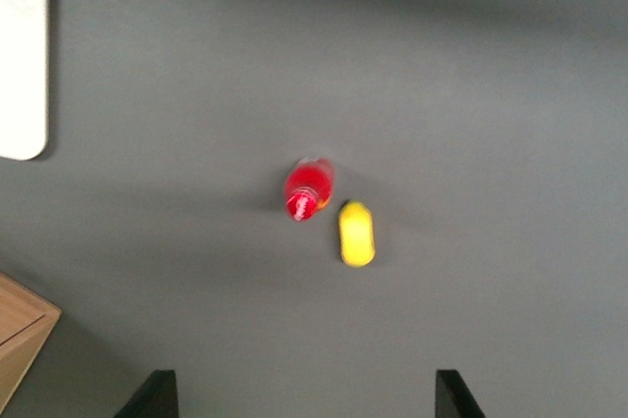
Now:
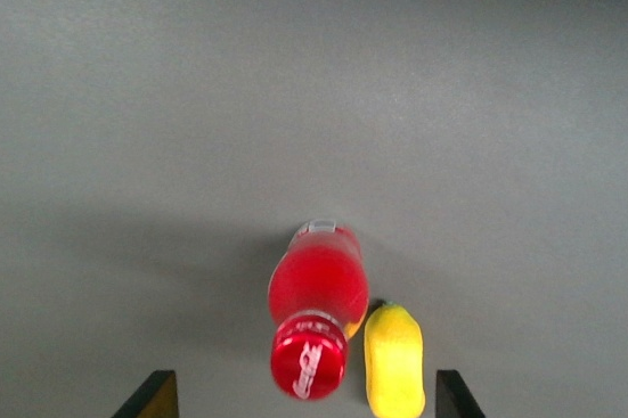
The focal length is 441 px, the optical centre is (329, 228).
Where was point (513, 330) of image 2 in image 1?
[425, 214]
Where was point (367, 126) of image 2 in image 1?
[334, 101]
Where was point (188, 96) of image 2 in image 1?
[233, 89]
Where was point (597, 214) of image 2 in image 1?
[469, 144]
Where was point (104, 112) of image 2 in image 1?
[186, 101]
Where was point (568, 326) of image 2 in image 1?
[456, 210]
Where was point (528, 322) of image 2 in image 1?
[433, 209]
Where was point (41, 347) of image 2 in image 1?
[159, 237]
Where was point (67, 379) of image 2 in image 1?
[175, 255]
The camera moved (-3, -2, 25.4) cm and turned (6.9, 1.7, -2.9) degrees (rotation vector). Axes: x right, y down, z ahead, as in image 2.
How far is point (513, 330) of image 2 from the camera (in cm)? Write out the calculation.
Match in image 1: (425, 214)
Lens distortion: small
Corrected for the turn = (425, 214) rotated by (-6.9, -1.7, 2.9) degrees = (411, 272)
Shift in x = 411 - 513 = -102 px
Pixels from centre = 411 - 329 = 82 px
Depth = (focal length · move right - pixels from centre · move ahead) / shift = (441 · (-3) - 82 · 25.4) / (-102) = (-1323 - 2082.8) / (-102) = -3405.8 / (-102) = 33.4 cm
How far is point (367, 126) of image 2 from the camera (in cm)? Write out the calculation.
Match in image 1: (334, 101)
Lens distortion: small
Corrected for the turn = (334, 101) rotated by (-6.9, -1.7, 2.9) degrees = (326, 157)
Shift in x = 326 - 367 = -41 px
Pixels from centre = 326 - 329 = -3 px
Depth = (focal length · move right - pixels from centre · move ahead) / shift = (441 · (-3) - (-3) · 25.4) / (-41) = (-1323 - (-76.2)) / (-41) = -1246.8 / (-41) = 30.4 cm
